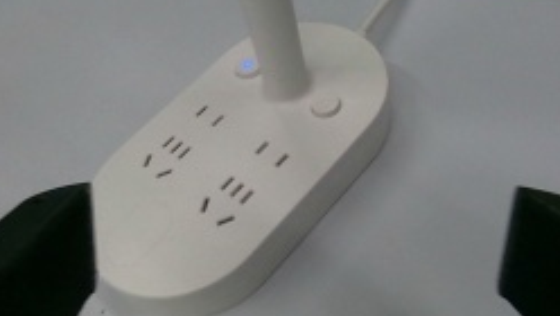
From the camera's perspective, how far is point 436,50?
28.7 centimetres

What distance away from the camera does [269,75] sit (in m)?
0.234

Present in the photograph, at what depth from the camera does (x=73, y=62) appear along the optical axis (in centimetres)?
35.2

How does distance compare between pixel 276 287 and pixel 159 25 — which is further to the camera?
pixel 159 25

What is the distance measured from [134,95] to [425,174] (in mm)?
189

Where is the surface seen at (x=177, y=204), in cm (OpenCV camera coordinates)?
(-4.7, 2.1, 22.2)

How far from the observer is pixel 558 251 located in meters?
0.085

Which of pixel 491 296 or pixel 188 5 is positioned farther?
pixel 188 5

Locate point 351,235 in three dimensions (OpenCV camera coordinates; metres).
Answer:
(0.033, 0.036, 0.231)

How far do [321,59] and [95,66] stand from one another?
0.575 feet

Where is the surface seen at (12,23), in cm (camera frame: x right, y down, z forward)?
(-22.6, -11.4, 40.1)

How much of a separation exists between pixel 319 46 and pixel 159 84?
0.375ft

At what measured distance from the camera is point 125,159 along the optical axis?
0.245 meters

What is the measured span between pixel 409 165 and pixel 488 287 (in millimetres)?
68

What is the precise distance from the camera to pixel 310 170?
0.219m

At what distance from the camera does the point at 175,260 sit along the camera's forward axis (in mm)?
205

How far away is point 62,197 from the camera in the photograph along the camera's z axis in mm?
84

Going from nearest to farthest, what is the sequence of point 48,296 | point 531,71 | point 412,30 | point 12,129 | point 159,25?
point 48,296 → point 531,71 → point 412,30 → point 12,129 → point 159,25

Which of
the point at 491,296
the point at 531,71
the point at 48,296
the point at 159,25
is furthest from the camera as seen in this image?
the point at 159,25

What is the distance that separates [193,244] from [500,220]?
135 millimetres

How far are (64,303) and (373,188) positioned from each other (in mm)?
184

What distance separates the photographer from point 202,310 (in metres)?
0.211

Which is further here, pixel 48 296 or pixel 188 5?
pixel 188 5
